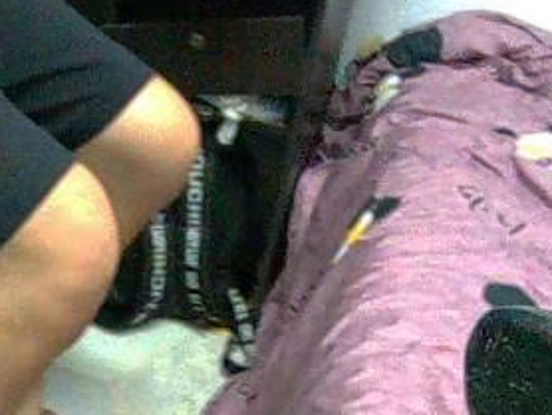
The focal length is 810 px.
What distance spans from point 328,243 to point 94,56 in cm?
49.6

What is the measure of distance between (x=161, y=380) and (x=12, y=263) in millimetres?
694

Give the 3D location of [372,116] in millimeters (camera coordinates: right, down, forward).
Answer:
(151, -145, 1347)

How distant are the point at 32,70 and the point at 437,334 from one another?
18.16 inches

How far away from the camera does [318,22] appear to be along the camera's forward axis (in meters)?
1.156

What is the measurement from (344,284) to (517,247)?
0.674 feet

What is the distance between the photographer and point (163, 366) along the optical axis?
1.290 m

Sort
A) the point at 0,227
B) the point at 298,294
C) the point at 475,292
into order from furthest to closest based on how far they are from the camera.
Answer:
1. the point at 298,294
2. the point at 475,292
3. the point at 0,227

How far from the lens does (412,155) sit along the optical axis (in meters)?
1.134

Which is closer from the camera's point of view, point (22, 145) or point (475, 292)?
point (22, 145)

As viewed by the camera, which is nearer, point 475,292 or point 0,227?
point 0,227

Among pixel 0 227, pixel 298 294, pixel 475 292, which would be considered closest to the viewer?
pixel 0 227

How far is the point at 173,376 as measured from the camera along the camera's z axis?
4.185 feet

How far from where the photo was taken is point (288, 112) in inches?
48.31

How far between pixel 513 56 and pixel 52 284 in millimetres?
1008

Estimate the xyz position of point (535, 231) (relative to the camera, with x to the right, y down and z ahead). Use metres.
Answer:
(0.300, 0.030, 0.991)

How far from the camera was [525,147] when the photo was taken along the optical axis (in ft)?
3.878

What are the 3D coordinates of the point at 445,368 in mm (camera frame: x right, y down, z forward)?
(149, 144, 731)

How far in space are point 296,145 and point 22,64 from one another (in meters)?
0.589

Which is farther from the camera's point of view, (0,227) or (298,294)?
(298,294)

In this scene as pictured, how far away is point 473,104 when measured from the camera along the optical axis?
1.285m

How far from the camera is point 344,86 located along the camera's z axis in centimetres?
148.7

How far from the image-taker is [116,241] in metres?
0.665
